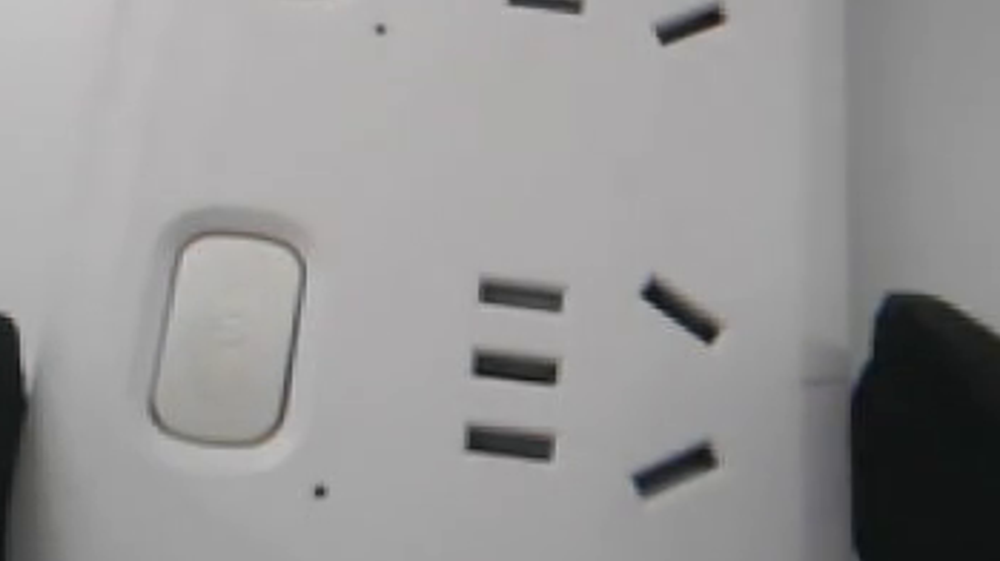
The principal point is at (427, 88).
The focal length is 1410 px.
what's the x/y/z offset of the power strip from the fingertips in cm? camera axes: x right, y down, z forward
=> (0.1, -2.9, -0.2)
